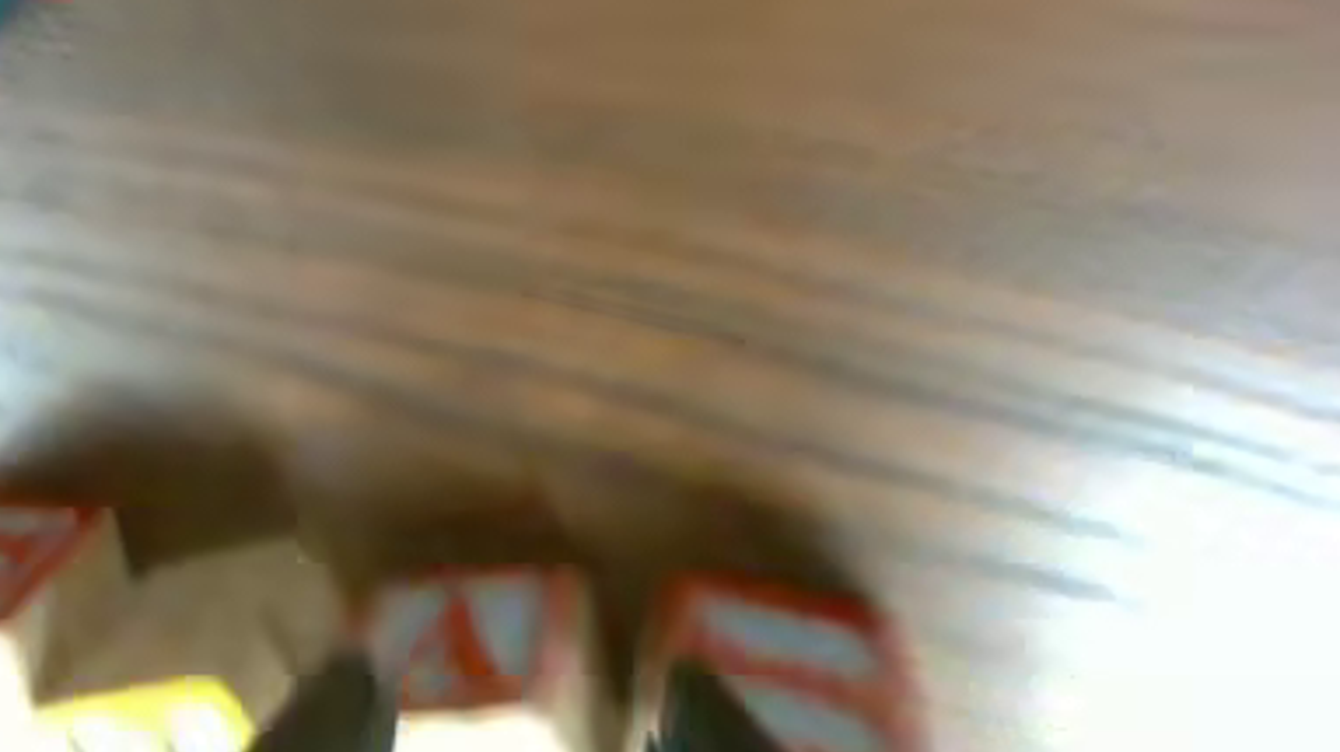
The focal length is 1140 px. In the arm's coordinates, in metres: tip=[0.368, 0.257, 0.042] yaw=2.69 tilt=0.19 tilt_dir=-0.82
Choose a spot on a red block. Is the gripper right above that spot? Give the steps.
Red block: at (481, 683)
Where the gripper would land: (581, 440)
Gap right in the picture ~ -0.007 m
Gap up in the picture ~ -0.019 m
Picture right, in the arm's axes = (cos(yaw), sin(yaw)) = (cos(2.69), sin(2.69)) = (-0.900, 0.436)
Picture up, in the arm's axes = (-sin(yaw), cos(yaw)) = (-0.436, -0.900)
Move = gap right * picture right + gap up * picture up = -0.007 * (-0.900, 0.436) + (-0.019) * (-0.436, -0.900) = (0.015, 0.014) m
New position = tip + move = (0.368, 0.257) + (0.015, 0.014) = (0.383, 0.271) m
Length of the move = sqrt(0.015**2 + 0.014**2) = 0.021 m
Lined up (within 0.02 m)? 0.021 >= 0.02, so no
